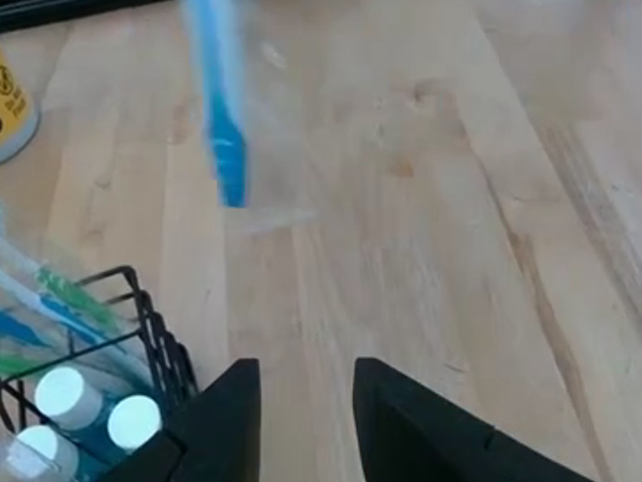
[INFO] the white round cap at (36,468) range from camera (cm): 19.9
[INFO] L/R of the white round cap at (36,468) w.r.t. gripper: left
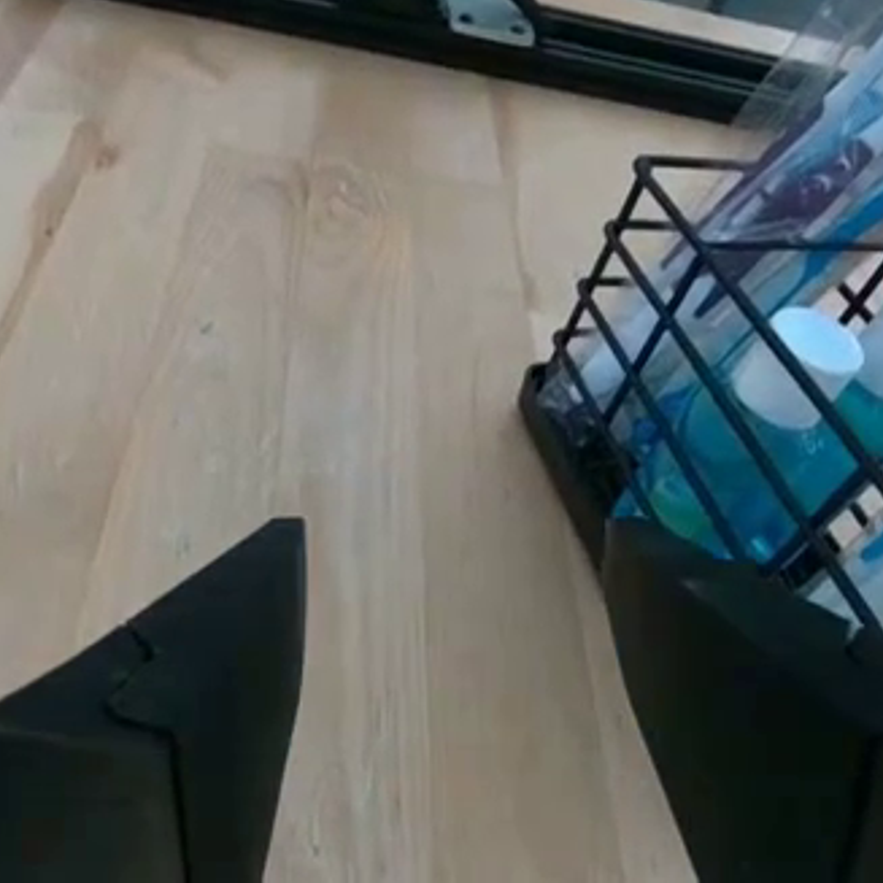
[INFO] the blue bottle at (773,406) range from camera (cm): 20.4
[INFO] L/R of the blue bottle at (773,406) w.r.t. gripper: right
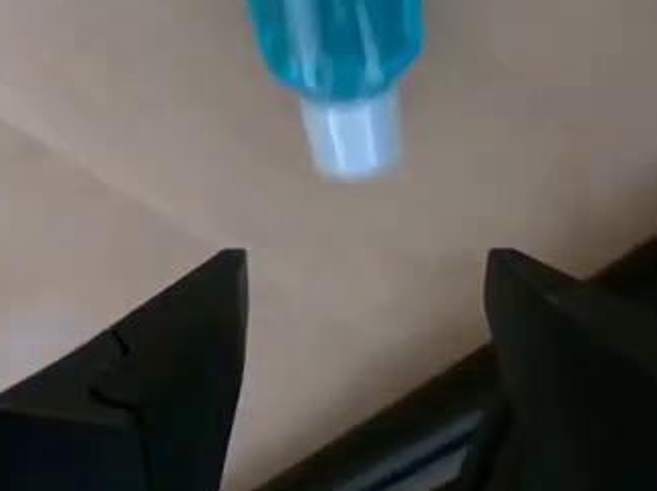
[INFO] the white cap range from camera (cm): 16.8
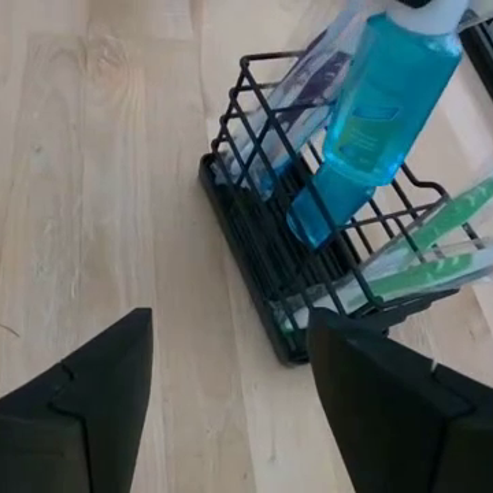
[INFO] the white cap range from camera (cm): 15.5
